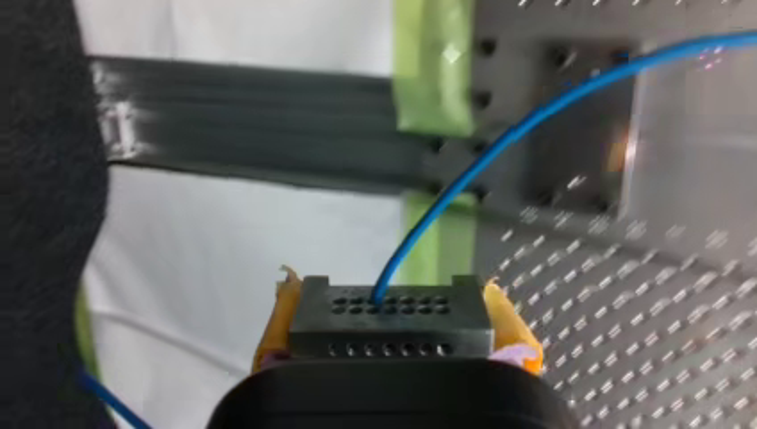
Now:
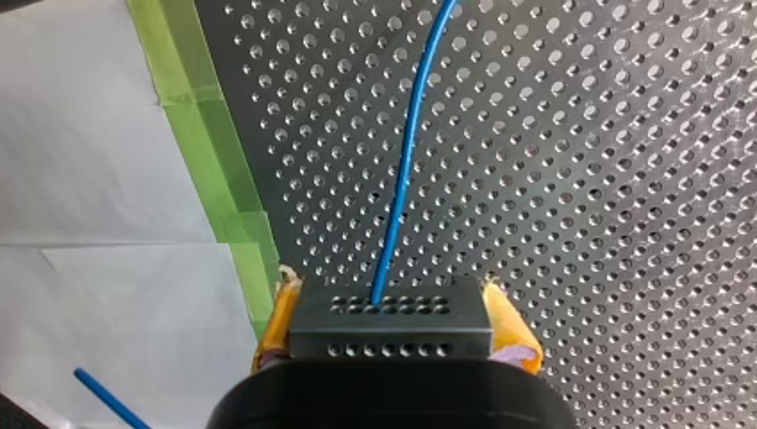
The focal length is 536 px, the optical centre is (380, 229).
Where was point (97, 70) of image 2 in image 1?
[349, 261]
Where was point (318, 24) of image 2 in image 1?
[601, 312]
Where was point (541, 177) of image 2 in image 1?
out of view
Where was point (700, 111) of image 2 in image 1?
out of view
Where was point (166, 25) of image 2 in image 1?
[434, 253]
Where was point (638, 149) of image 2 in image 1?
out of view
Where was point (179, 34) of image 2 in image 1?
[443, 264]
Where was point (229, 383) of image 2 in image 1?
out of view
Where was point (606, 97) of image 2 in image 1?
out of view
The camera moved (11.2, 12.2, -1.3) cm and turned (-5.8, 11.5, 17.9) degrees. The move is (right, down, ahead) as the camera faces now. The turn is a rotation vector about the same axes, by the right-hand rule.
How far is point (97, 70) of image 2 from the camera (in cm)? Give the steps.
Same point in image 1: (349, 261)
Lens distortion: small
Corrected for the turn = (349, 261) rotated by (5.8, -11.5, -17.9) degrees = (243, 233)
Disparity in y = 233 - 70 = 163 px
Pixels from centre = 233 - 229 = 4 px
Depth = (focal length * move down - pixels from centre * move ahead) / disparity = (536 * 12.2 - 4 * (-1.3)) / 163 = (6539.2 - (-5.2)) / 163 = 6544.4 / 163 = 40.1 cm
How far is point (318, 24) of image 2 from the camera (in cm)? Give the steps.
Same point in image 1: (601, 312)
Lens distortion: small
Corrected for the turn = (601, 312) rotated by (5.8, -11.5, -17.9) degrees = (489, 203)
Disparity in y = 203 - 24 = 179 px
Pixels from centre = 203 - 229 = -26 px
Depth = (focal length * move down - pixels from centre * move ahead) / disparity = (536 * 12.2 - (-26) * (-1.3)) / 179 = (6539.2 - 33.8) / 179 = 6505.4 / 179 = 36.3 cm
